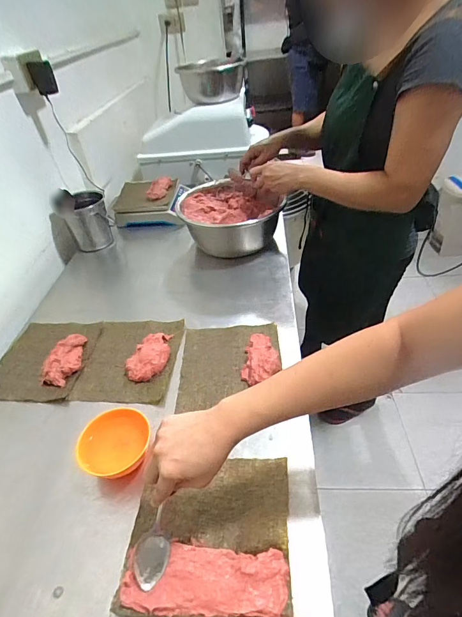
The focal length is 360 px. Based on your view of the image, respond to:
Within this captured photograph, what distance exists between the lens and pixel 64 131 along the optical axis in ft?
3.40

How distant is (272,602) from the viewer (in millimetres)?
391

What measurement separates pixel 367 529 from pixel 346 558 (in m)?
0.12

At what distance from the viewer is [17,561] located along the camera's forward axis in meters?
0.45

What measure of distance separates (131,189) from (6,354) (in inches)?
26.58

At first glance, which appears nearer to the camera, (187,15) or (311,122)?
(311,122)

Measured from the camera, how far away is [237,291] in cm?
83.5

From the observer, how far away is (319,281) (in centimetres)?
124.5

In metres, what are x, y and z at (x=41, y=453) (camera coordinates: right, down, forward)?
(-0.301, 0.230, 0.566)

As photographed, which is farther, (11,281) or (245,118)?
(245,118)

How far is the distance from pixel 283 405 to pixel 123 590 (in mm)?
283

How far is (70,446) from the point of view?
568 millimetres

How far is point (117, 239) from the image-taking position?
3.491 ft

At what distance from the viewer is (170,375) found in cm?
65.5

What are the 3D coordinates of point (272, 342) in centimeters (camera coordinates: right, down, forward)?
(7.8, 6.4, 67.2)

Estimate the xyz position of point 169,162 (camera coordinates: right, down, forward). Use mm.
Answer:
(-245, -581, 1422)

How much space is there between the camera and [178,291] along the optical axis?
840mm

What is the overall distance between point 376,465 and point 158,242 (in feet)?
3.54

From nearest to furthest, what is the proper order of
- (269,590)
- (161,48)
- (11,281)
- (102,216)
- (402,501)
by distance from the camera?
1. (269,590)
2. (11,281)
3. (102,216)
4. (402,501)
5. (161,48)

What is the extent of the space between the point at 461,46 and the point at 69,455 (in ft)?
2.99

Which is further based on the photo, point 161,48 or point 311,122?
point 161,48

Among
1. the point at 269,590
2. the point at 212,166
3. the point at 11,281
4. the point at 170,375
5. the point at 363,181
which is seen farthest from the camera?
the point at 212,166

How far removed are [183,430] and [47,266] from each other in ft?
2.59
